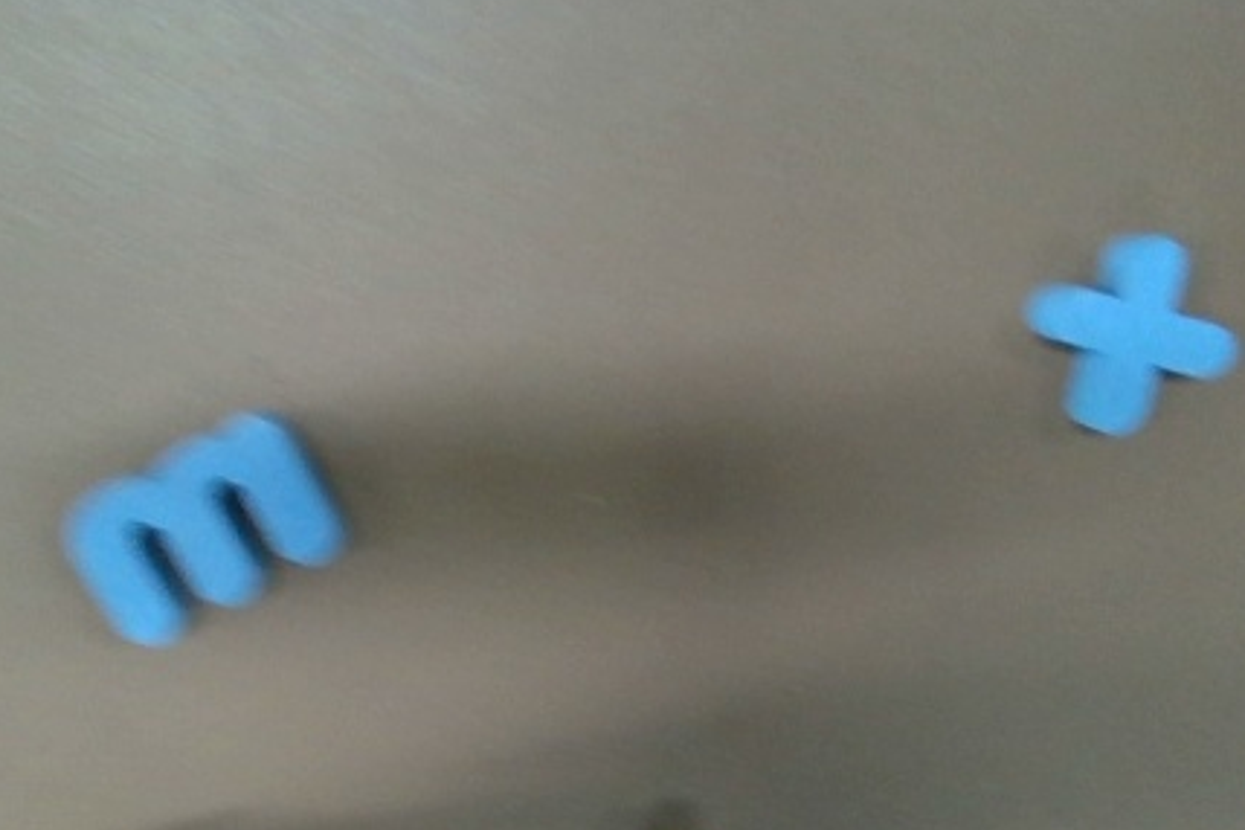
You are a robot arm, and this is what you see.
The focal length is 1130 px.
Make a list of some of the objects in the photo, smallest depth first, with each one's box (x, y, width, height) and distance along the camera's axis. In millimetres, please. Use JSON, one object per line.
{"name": "blue letter m", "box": [64, 415, 281, 232], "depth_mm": 167}
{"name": "blue plus sign", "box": [1024, 235, 215, 200], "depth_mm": 170}

